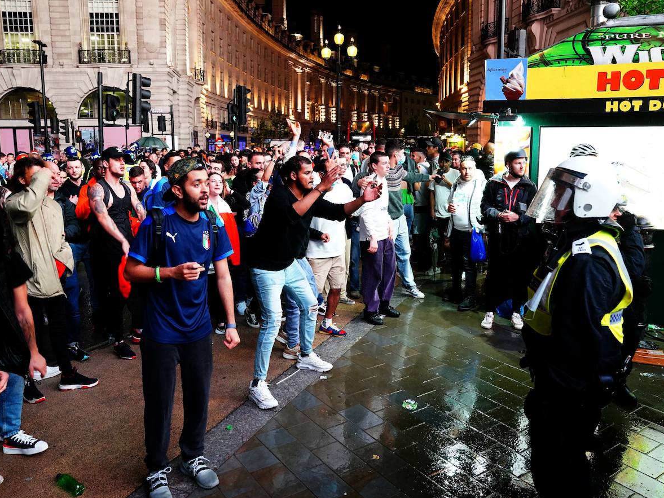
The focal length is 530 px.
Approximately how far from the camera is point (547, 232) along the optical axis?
4.43 metres

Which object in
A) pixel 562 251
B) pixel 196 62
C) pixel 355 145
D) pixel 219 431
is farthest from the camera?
pixel 196 62

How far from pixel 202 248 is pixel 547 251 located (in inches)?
89.7

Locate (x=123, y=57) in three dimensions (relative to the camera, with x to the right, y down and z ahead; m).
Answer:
(-13.71, -12.63, 34.73)

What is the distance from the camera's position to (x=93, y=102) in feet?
118

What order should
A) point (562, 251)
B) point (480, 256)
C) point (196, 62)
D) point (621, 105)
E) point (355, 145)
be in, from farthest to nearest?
point (196, 62)
point (355, 145)
point (480, 256)
point (621, 105)
point (562, 251)

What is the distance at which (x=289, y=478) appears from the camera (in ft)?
11.8

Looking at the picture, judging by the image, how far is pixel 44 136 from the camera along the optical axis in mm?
24713

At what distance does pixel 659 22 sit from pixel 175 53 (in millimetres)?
37430

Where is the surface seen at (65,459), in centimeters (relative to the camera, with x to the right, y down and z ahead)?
(-192, 152, 381)

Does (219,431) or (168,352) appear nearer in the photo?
(168,352)

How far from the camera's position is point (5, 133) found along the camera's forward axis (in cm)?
3585

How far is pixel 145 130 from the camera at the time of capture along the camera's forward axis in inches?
672

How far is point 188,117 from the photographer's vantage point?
39420 millimetres

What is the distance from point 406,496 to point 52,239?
3669mm

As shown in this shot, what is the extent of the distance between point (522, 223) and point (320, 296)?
271 cm

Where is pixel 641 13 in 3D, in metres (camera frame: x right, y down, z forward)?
(5.19, -3.96, 8.93)

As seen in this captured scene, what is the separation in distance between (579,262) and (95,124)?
38.4 meters

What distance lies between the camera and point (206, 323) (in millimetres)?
3472

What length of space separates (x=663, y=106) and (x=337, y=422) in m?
5.14

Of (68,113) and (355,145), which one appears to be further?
(68,113)

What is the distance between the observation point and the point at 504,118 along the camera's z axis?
23.1 feet

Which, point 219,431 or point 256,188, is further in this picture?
point 256,188
